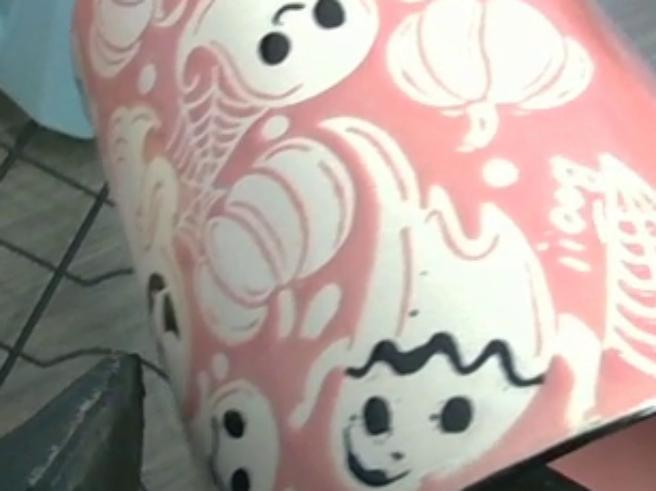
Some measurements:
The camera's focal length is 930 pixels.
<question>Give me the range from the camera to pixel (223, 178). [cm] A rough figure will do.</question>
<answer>12 cm.</answer>
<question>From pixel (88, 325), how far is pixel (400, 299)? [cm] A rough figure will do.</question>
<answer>25 cm.</answer>
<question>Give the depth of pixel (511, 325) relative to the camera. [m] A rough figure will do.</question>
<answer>0.10 m.</answer>
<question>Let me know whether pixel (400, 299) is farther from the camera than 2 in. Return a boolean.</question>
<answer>True</answer>
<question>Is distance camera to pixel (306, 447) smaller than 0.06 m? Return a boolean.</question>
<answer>False</answer>
